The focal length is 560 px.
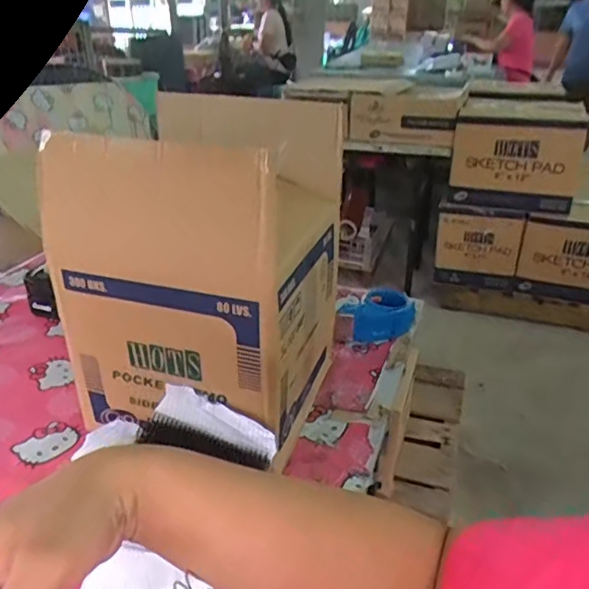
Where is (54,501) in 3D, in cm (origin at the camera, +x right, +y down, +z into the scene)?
(-11.4, 9.8, 26.5)

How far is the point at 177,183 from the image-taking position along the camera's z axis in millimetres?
583

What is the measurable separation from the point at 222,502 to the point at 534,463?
1.82 m

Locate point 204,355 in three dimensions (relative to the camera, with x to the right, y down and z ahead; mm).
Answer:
(-108, 73, 670)

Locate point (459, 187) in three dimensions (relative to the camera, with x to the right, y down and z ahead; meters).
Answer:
(0.646, -0.421, 2.192)

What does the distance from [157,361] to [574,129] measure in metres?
1.96

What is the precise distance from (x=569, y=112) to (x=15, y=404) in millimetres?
2038

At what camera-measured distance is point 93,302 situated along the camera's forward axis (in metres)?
0.69

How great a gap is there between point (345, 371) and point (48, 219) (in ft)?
1.71

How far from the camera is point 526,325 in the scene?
2.22m

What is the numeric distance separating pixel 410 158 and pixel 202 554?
210.4 centimetres

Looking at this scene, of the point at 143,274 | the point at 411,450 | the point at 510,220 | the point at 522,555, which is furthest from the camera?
the point at 510,220

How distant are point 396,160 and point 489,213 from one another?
1.457 feet

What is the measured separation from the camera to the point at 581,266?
85.90 inches

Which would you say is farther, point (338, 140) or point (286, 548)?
point (338, 140)

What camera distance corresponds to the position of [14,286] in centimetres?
115.0

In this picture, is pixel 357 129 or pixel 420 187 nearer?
pixel 357 129

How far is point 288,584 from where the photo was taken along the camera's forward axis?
1.043ft

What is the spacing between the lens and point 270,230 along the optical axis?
0.59 m

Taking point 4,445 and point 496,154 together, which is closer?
point 4,445

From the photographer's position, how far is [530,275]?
2.22 metres

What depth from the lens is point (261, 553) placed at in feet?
1.03

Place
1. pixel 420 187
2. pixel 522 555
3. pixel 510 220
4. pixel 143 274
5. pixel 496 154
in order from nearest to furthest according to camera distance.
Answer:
pixel 522 555 → pixel 143 274 → pixel 496 154 → pixel 510 220 → pixel 420 187
